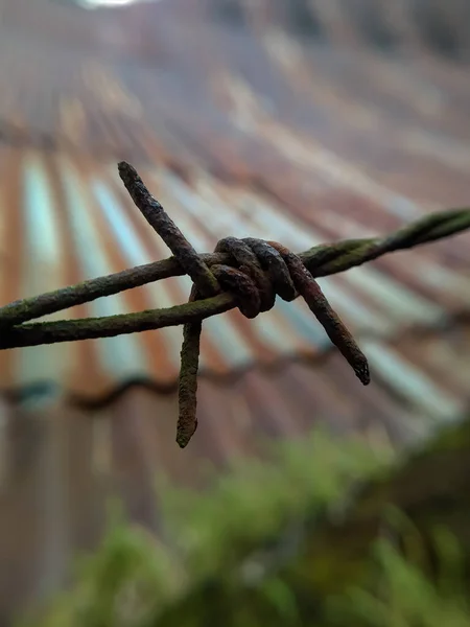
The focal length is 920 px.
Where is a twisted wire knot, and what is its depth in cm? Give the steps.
Position in the image: (245, 287)
Opposite edges: (118, 168), (367, 384)
Apparent size = √((367 - 118)² + (384 - 168)²) = 330 px
Physical size ≈ 3.6 cm
Distance from the camera = focal length × physical size / apparent size = 920 × 3.6 / 330 = 10.0 cm
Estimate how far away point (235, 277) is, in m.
0.101
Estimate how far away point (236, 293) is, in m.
0.101
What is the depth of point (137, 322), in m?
0.096
